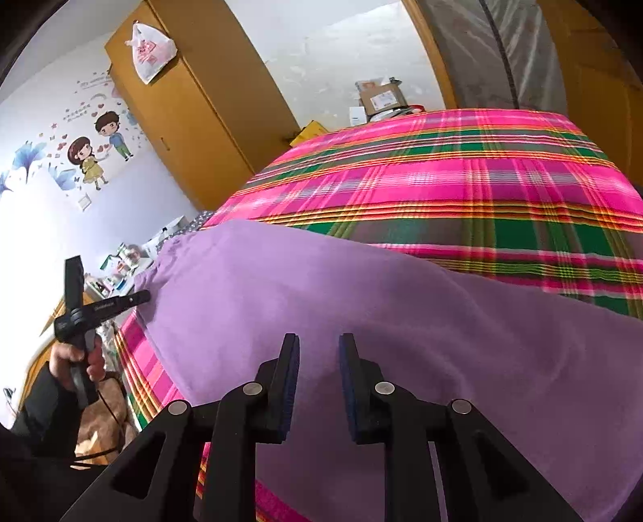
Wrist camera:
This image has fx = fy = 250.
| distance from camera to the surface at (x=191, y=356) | 8 in. |
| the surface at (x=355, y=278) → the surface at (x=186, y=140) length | 54 in. |
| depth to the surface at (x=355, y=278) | 7 in. |
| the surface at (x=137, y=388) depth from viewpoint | 8 in. |
